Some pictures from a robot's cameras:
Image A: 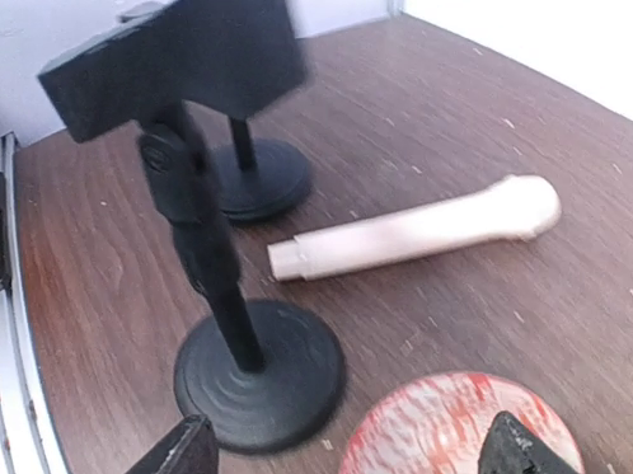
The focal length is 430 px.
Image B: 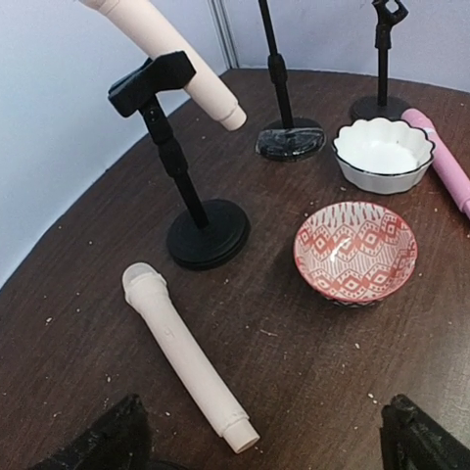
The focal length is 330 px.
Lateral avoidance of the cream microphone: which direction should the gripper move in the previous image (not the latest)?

Left

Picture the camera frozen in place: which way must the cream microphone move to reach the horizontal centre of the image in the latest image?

Right

